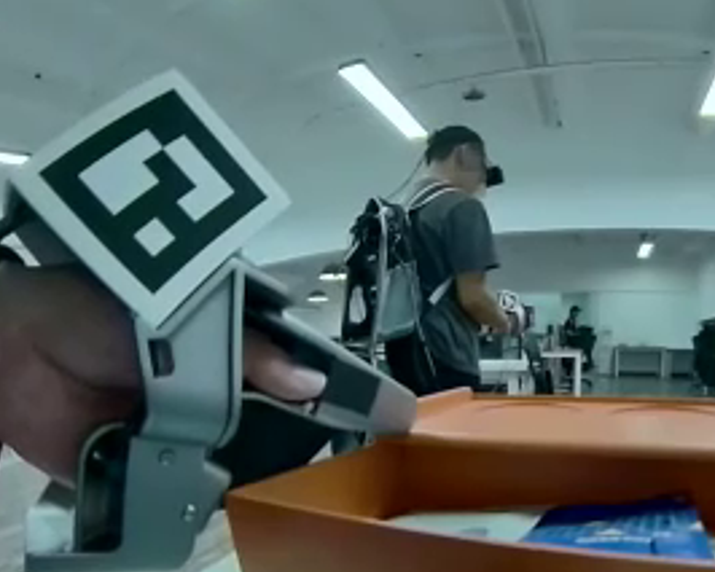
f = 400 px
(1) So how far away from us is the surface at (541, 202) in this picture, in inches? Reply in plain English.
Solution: From the viewpoint of this photo, the surface at (541, 202) is 167.5 in away.
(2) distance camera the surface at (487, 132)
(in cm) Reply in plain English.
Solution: The range from the camera to the surface at (487, 132) is 453.7 cm.
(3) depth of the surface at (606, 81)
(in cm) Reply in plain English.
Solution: The camera sees the surface at (606, 81) at a depth of 337.6 cm.
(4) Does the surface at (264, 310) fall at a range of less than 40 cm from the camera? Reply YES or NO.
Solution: YES
